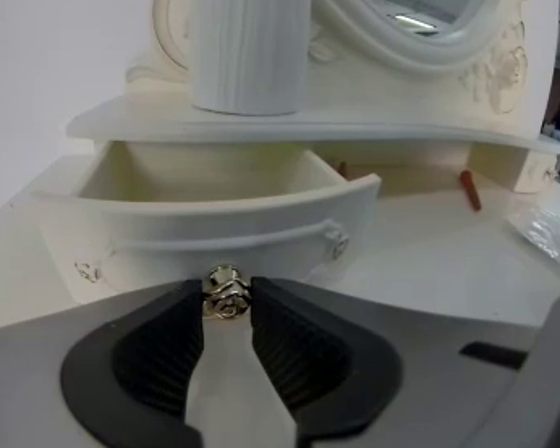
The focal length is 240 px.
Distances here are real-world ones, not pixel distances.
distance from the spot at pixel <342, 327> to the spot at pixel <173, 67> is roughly 26 centimeters
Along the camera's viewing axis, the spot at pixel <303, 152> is 17 centimeters out.
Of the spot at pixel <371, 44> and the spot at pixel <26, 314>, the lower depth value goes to the spot at pixel <26, 314>.
